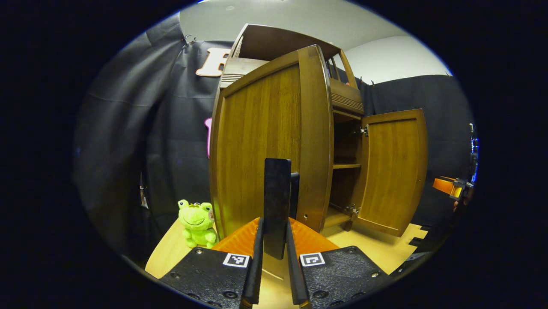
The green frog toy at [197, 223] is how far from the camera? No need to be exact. 0.32 metres.
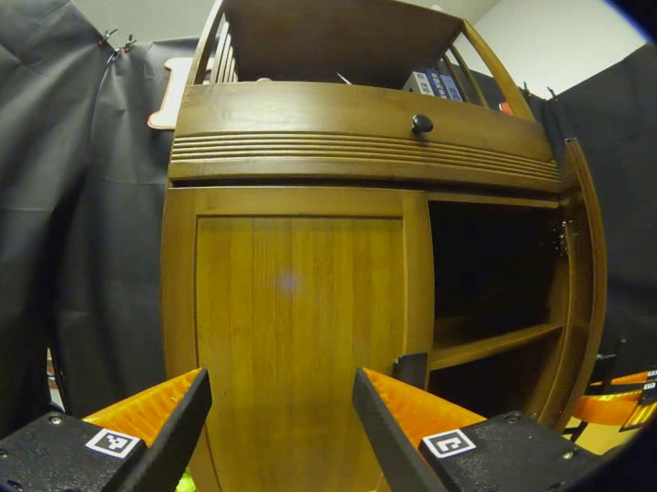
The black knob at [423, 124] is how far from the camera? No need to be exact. 0.28 metres.
